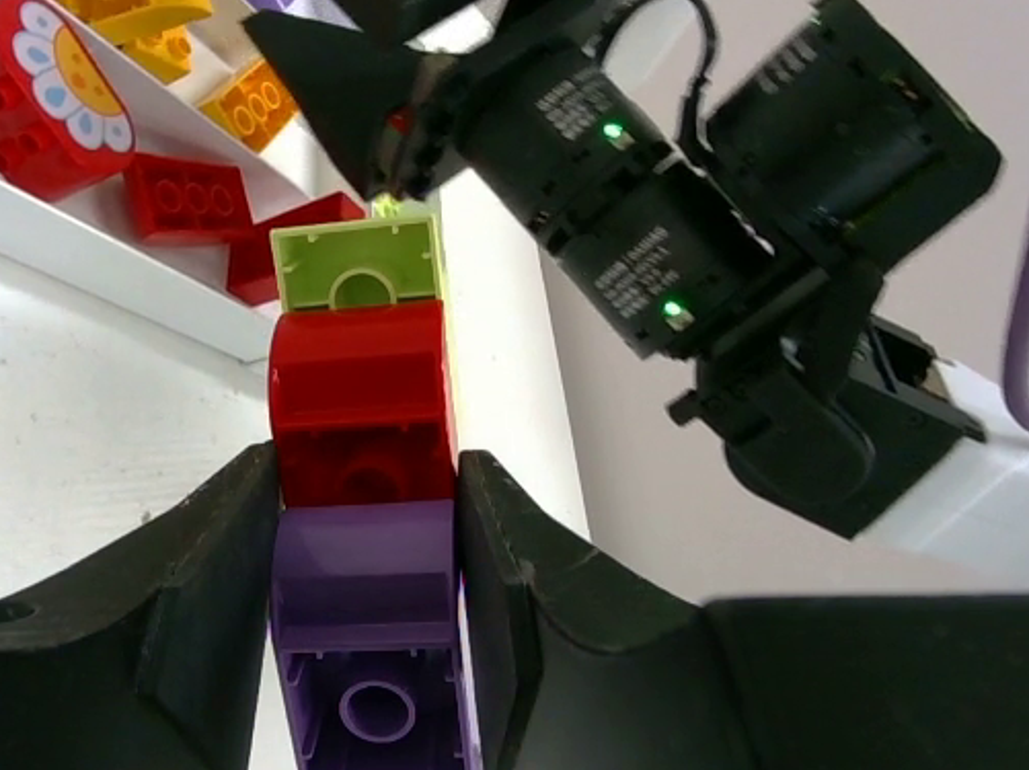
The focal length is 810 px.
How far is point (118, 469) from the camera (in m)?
0.295
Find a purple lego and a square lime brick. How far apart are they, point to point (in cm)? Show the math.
Purple lego: pixel (364, 575), depth ≈ 13.1 cm
Square lime brick: pixel (374, 261), depth ≈ 15.0 cm
Offset in the image plane ≈ 5.4 cm
Depth offset = 15.0 − 13.1 = 1.9 cm
Distance = √(offset in the image plane² + depth offset²) = √(5.4² + 1.9²) = 5.7 cm
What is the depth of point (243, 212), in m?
0.351
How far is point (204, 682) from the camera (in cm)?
8.9
